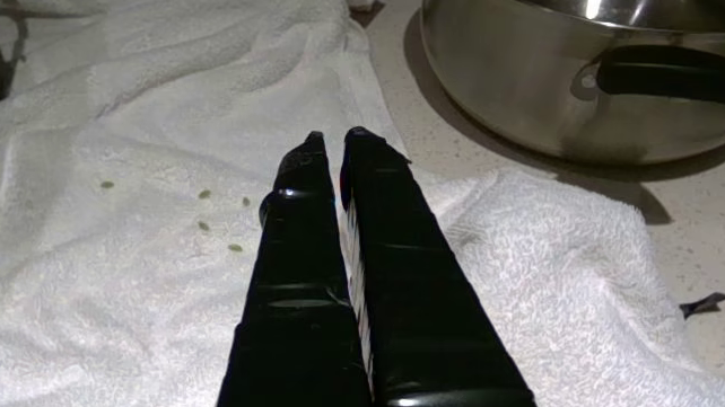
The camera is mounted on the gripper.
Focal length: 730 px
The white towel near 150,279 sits 381 millimetres from the camera.
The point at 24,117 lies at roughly 458 millimetres from the camera.
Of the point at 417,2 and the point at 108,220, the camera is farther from the point at 417,2.
